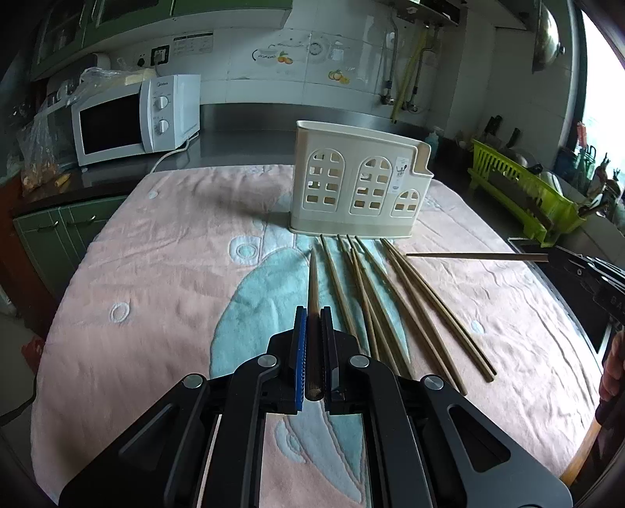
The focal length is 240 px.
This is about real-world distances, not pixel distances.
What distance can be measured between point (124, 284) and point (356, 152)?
12.14 inches

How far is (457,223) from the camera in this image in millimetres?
433

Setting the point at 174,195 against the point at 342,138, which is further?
the point at 174,195

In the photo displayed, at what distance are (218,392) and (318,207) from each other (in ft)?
0.865

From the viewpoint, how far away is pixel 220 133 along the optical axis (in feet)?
2.664

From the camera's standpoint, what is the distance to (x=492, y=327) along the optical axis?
0.235m

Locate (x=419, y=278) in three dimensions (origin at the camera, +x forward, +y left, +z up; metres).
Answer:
(0.276, -0.129, -0.032)

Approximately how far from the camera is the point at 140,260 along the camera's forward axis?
242mm

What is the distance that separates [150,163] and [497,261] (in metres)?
0.865

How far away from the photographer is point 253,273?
0.845 feet

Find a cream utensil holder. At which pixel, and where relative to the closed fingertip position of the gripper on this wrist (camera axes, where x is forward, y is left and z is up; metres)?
(361, 192), offset (0.168, -0.060, 0.112)

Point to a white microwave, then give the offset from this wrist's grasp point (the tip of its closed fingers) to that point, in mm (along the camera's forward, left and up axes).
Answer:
(133, 117), offset (346, 539, 436)

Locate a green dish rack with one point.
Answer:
(524, 195)

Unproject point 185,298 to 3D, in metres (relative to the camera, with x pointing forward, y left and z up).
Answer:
(0.215, 0.131, -0.046)

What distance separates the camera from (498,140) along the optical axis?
0.809m

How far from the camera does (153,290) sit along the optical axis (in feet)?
0.699

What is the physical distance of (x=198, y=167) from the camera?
500 mm

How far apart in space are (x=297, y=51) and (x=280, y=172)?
701mm

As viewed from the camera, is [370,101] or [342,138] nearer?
[342,138]

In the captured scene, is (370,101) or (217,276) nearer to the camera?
(217,276)
